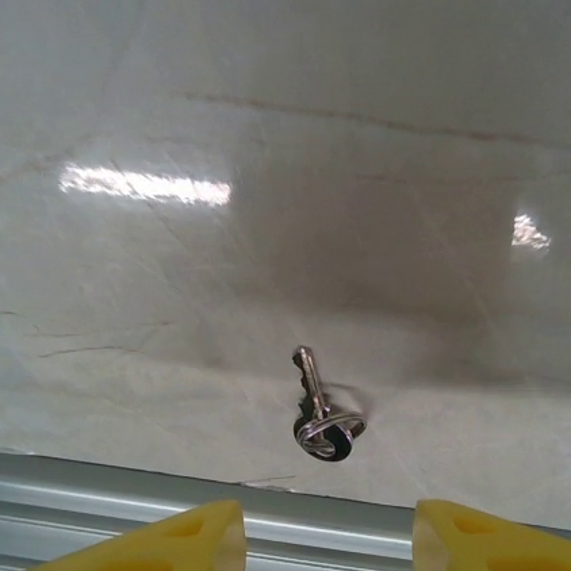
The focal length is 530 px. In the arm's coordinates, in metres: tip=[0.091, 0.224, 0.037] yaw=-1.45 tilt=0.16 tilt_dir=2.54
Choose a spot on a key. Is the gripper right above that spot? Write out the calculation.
Key: pixel (320, 402)
Spot straight below the gripper: (338, 422)
Gap right in the image ≈ -0.004 m
Gap up in the image ≈ 0.003 m
Image right, in the arm's axes = (cos(yaw), sin(yaw)) = (cos(-1.45), sin(-1.45)) = (0.121, -0.993)
Image up, in the arm's axes = (-sin(yaw), cos(yaw)) = (0.993, 0.121)
Move = gap right * image right + gap up * image up = -0.004 * (0.121, -0.993) + 0.003 * (0.993, 0.121) = (0.002, 0.004) m
New position = tip + move = (0.091, 0.224) + (0.002, 0.004) = (0.093, 0.228) m
Distance to move = sqrt(0.002^2 + 0.004^2) = 0.004 m
Lined up (within 0.02 m)? 0.004 < 0.02, so yes
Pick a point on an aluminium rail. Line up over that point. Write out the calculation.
Aluminium rail: pixel (54, 489)
Spot straight below the gripper: (338, 422)
Gap right in the image ≈ -0.077 m
Gap up in the image ≈ -0.035 m
Image right, in the arm's axes = (cos(yaw), sin(yaw)) = (cos(-1.45), sin(-1.45)) = (0.121, -0.993)
Image up, in the arm's axes = (-sin(yaw), cos(yaw)) = (0.993, 0.121)
Move = gap right * image right + gap up * image up = -0.077 * (0.121, -0.993) + (-0.035) * (0.993, 0.121) = (-0.044, 0.072) m
New position = tip + move = (0.091, 0.224) + (-0.044, 0.072) = (0.047, 0.296) m
Distance to move = sqrt((-0.044)^2 + 0.072^2) = 0.084 m
Already lined up (within 0.02 m)? 0.084 >= 0.02, so no
